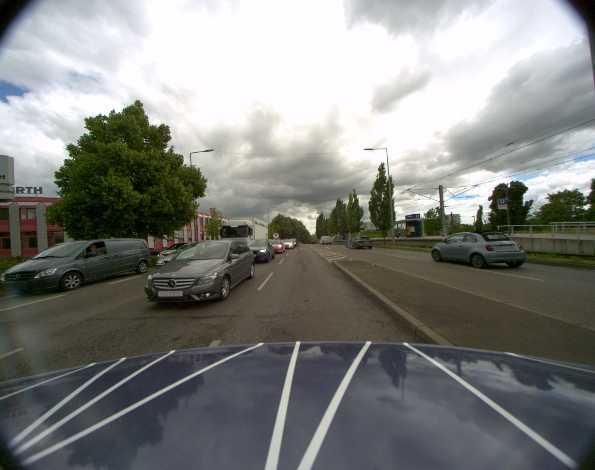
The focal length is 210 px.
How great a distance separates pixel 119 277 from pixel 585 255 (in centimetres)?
2614

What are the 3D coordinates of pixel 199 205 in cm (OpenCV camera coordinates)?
(-979, -309, 2053)

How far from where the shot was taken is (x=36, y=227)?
82.2ft

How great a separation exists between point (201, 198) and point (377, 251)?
16.8m

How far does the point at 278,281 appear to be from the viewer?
26.1ft

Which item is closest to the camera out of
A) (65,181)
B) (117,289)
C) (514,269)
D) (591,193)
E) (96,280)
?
(514,269)

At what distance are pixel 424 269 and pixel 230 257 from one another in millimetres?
8323

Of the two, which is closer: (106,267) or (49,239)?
(106,267)

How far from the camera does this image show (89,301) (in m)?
6.20

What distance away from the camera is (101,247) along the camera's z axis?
345 inches

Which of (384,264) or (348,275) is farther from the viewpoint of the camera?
(384,264)

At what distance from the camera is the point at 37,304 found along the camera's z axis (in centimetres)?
617

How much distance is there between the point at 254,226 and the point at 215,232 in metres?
11.2

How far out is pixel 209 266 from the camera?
17.7 feet

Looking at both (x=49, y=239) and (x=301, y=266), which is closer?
(x=301, y=266)

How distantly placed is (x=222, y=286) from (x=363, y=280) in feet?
14.6

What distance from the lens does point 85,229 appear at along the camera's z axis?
12556 mm

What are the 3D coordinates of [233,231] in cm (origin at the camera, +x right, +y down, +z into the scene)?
(-609, -50, 1945)

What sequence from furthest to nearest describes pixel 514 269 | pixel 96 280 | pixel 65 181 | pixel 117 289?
pixel 65 181 → pixel 96 280 → pixel 117 289 → pixel 514 269

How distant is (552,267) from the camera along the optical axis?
7210 millimetres

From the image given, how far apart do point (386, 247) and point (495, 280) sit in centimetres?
1594

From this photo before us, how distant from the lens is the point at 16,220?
24.2 metres

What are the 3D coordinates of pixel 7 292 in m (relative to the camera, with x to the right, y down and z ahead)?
(-9.08, 1.72, 6.52)
